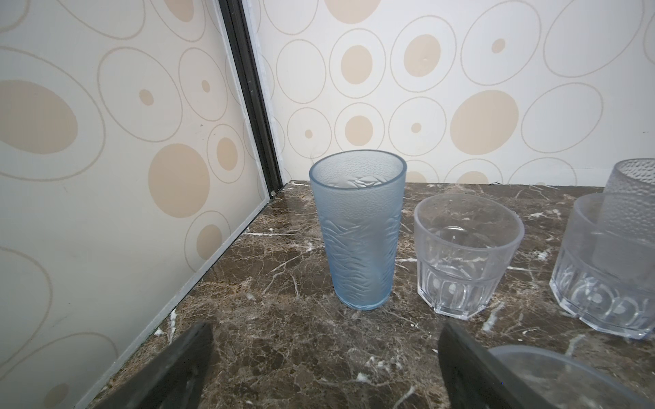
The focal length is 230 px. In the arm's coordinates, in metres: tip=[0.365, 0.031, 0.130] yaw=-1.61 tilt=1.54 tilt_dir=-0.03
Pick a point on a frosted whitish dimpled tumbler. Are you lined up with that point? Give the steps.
Frosted whitish dimpled tumbler: at (467, 230)
Going straight down, the gripper lands: below the image
Gap right in the image ≈ 0.148 m
Gap up in the image ≈ 0.143 m
Image right, in the arm's axes = (cos(yaw), sin(yaw)) = (cos(-1.61), sin(-1.61)) = (-0.039, -0.999)
Image up, in the arm's axes = (-sin(yaw), cos(yaw)) = (0.999, -0.039)
Move = gap right · image right + gap up · image up = 0.148 · (-0.039, -0.999) + 0.143 · (0.999, -0.039) = (0.137, -0.153) m
Goal = tip + move = (0.365, 0.031) + (0.137, -0.153) = (0.502, -0.122) m
Length of the move = √(0.137² + (-0.153)²) = 0.205 m
Lined up (within 0.02 m)? 0.205 ≥ 0.02, so no
